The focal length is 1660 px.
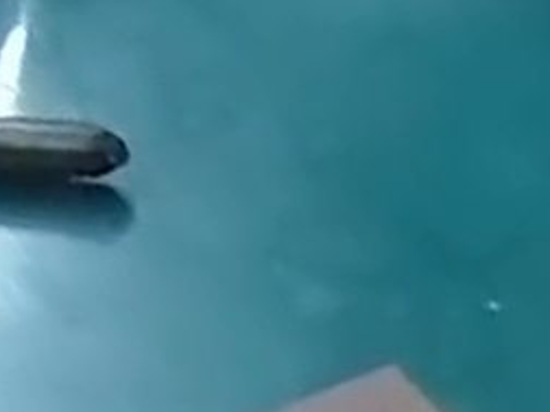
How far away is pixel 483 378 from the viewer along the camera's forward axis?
0.859ft

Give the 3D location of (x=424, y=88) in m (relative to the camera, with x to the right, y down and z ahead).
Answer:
(0.028, -0.022, 0.319)

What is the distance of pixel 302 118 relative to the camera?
1.005ft

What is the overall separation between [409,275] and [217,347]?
0.036 meters

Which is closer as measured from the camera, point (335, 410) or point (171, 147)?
point (335, 410)

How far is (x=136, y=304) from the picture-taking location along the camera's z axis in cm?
27.1

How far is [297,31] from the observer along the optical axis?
1.075ft

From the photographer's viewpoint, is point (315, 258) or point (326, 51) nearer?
point (315, 258)

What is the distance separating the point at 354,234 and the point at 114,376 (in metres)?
0.050

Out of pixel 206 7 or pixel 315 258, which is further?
pixel 206 7

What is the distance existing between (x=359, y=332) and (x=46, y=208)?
0.193ft

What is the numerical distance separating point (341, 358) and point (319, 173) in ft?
0.139

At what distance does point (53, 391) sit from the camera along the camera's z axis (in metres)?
0.256

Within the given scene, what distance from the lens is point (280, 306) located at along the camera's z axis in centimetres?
27.1

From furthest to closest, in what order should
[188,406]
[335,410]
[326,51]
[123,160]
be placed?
1. [326,51]
2. [123,160]
3. [188,406]
4. [335,410]

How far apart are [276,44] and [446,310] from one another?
7.5 centimetres

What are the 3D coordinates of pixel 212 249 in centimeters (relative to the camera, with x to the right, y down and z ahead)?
(-1.0, 0.7, 28.1)

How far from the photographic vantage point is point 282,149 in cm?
29.9

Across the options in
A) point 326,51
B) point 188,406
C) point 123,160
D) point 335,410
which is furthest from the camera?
point 326,51

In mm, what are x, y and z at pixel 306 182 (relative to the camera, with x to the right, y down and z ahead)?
(5, -4, 293)

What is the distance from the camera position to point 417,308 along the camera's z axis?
10.73 inches

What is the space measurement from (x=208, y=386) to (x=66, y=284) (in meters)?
0.031

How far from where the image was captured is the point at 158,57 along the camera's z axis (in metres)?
0.318
